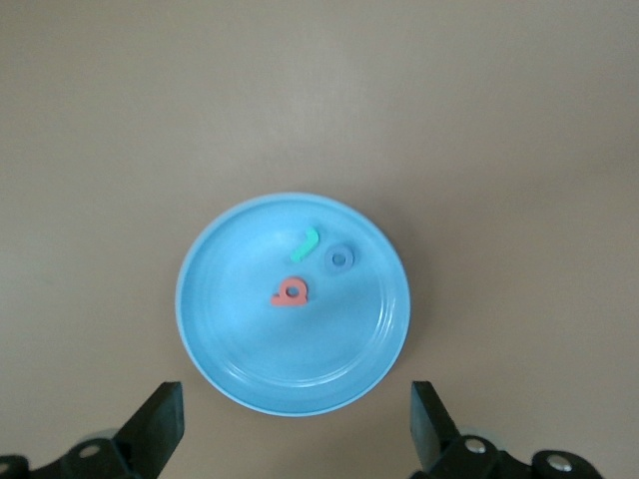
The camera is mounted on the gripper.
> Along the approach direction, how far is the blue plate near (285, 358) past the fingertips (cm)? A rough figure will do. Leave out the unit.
18
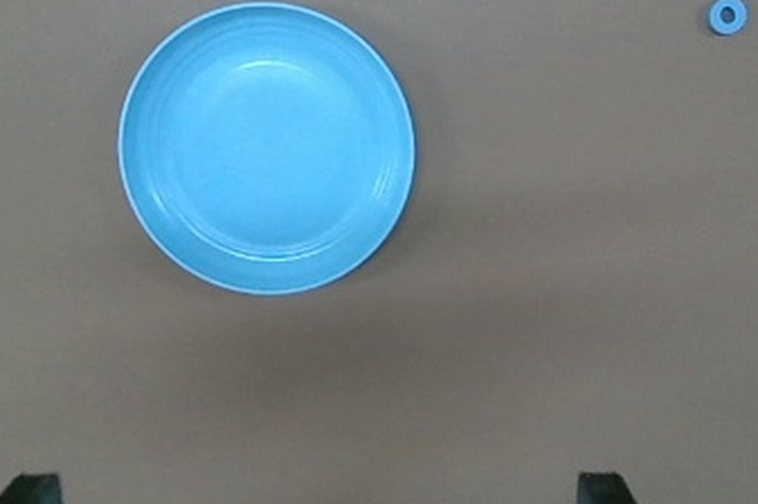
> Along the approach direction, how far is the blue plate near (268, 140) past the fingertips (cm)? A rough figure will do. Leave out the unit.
44
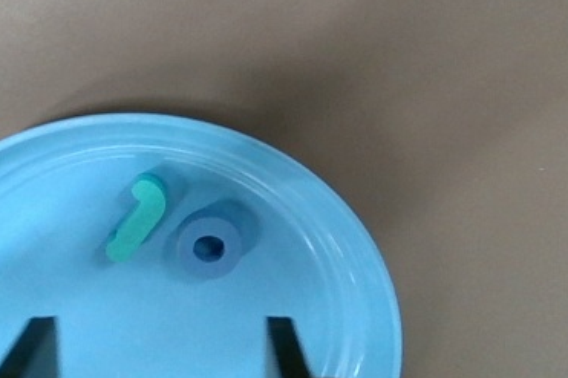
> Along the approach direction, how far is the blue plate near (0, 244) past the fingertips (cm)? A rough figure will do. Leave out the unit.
5
